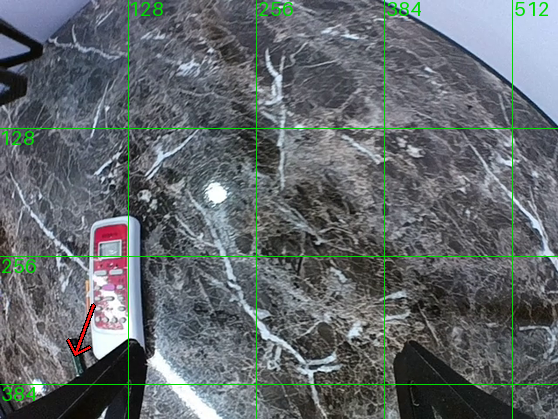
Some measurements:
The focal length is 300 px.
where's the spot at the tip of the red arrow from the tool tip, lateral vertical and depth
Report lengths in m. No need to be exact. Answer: About 0.20 m left, 0.14 m down and 0.08 m forward.
